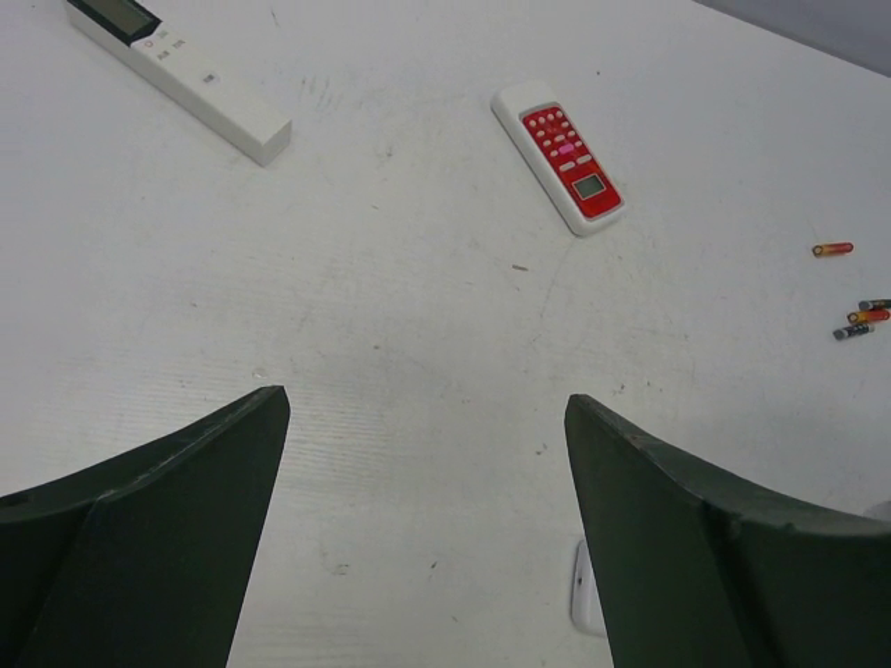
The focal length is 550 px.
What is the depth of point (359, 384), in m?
0.33
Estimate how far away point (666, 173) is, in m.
0.47
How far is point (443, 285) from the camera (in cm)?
37.2
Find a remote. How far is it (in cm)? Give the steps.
Position in the image: (574, 180)
Edge pixels: (513, 86), (605, 227)
Span in the image = sqrt((605 - 513)^2 + (227 - 86)^2) = 168 px
Physical span: about 13.3 cm
Distance from the camera = focal length * physical span / span in the image = 550 * 13.3 / 168 = 43.5 cm
